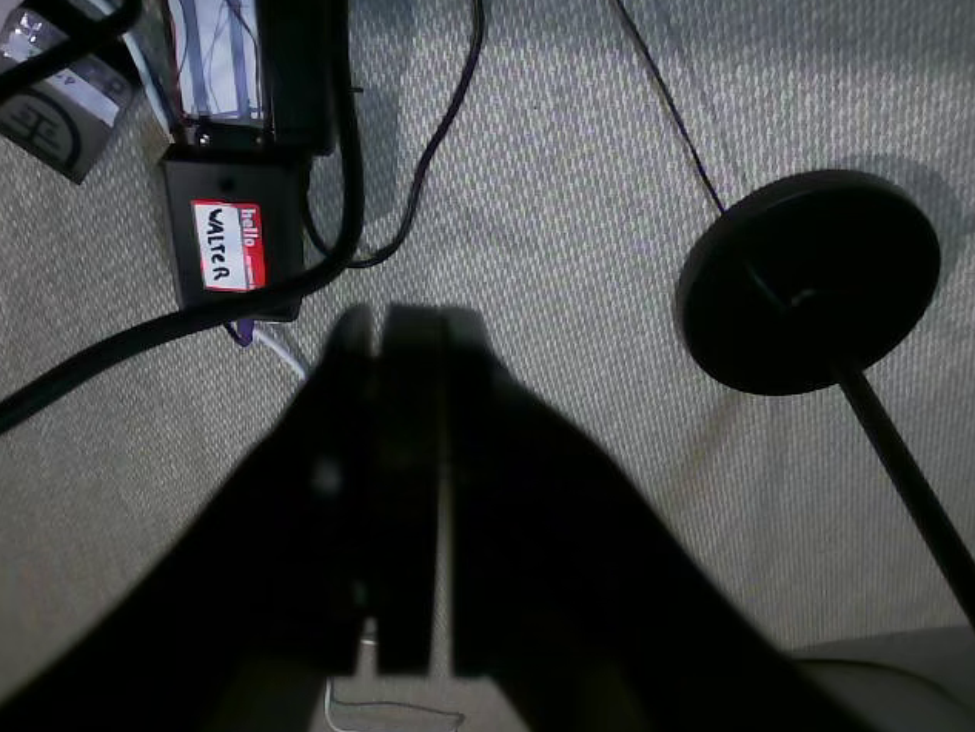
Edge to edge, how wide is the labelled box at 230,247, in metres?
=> ~0.086m
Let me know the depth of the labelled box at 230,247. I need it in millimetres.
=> ~566mm
